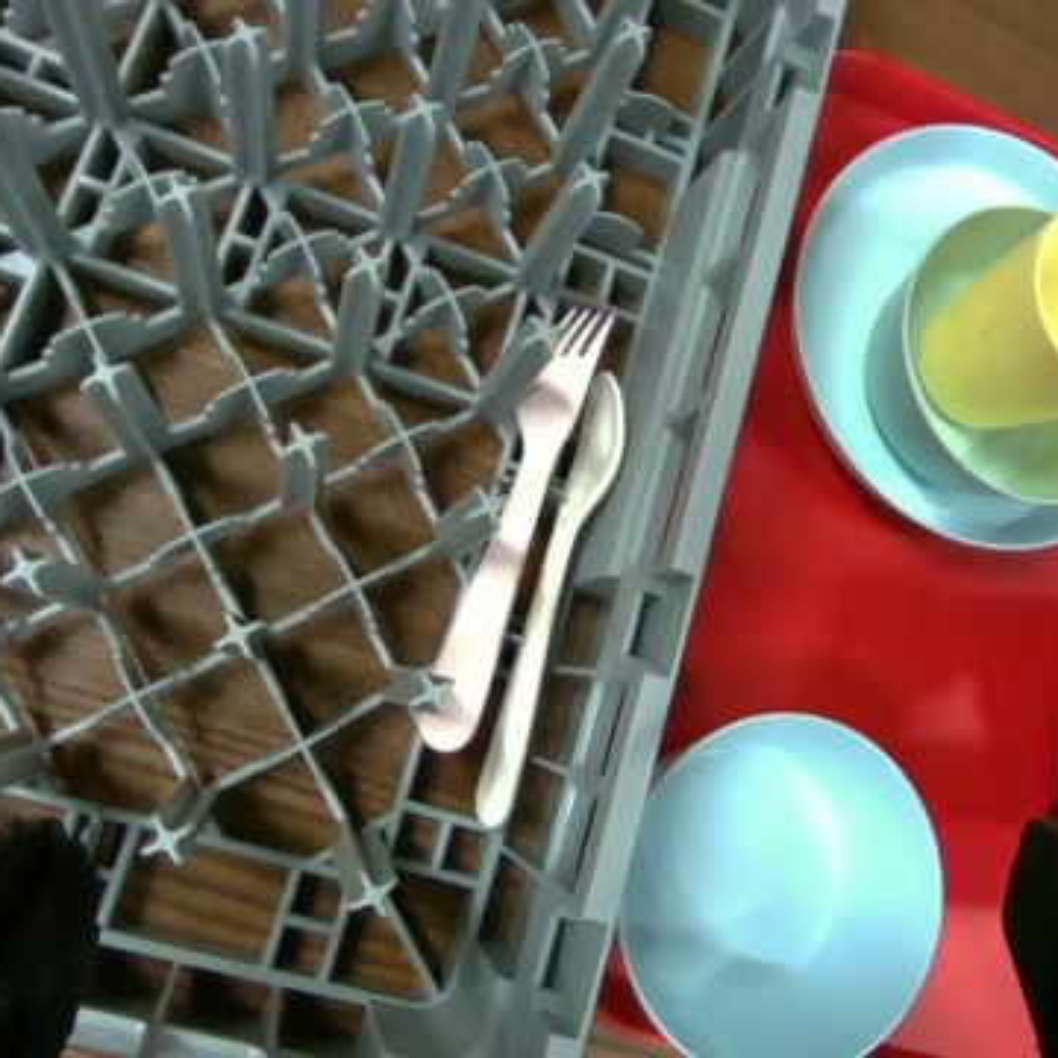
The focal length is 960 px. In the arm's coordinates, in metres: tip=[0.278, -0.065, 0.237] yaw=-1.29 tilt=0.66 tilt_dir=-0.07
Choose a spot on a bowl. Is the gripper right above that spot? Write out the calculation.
Bowl: at (1033, 451)
Going straight down, the gripper lands at: (365, 737)
Error right in the picture ≈ 0.261 m
Error up in the picture ≈ 0.114 m
Picture right, in the arm's axes = (cos(yaw), sin(yaw)) = (cos(-1.29), sin(-1.29)) = (0.277, -0.961)
Picture up, in the arm's axes = (-sin(yaw), cos(yaw)) = (0.961, 0.277)
Move = error right × picture right + error up × picture up = 0.261 × (0.277, -0.961) + 0.114 × (0.961, 0.277) = (0.182, -0.219) m
Goal = tip + move = (0.278, -0.065) + (0.182, -0.219) = (0.460, -0.284) m
Length of the move = √(0.182² + (-0.219)²) = 0.285 m
Lined up (within 0.02 m)? 0.285 ≥ 0.02, so no
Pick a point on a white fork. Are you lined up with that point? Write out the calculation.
White fork: at (524, 530)
Going straight down, the gripper lands at: (365, 737)
Error right in the picture ≈ 0.047 m
Error up in the picture ≈ 0.070 m
Picture right, in the arm's axes = (cos(yaw), sin(yaw)) = (cos(-1.29), sin(-1.29)) = (0.277, -0.961)
Picture up, in the arm's axes = (-sin(yaw), cos(yaw)) = (0.961, 0.277)
Move = error right × picture right + error up × picture up = 0.047 × (0.277, -0.961) + 0.070 × (0.961, 0.277) = (0.080, -0.026) m
Goal = tip + move = (0.278, -0.065) + (0.080, -0.026) = (0.358, -0.091) m
Length of the move = √(0.080² + (-0.026)²) = 0.084 m
Lined up (within 0.02 m)? 0.084 ≥ 0.02, so no
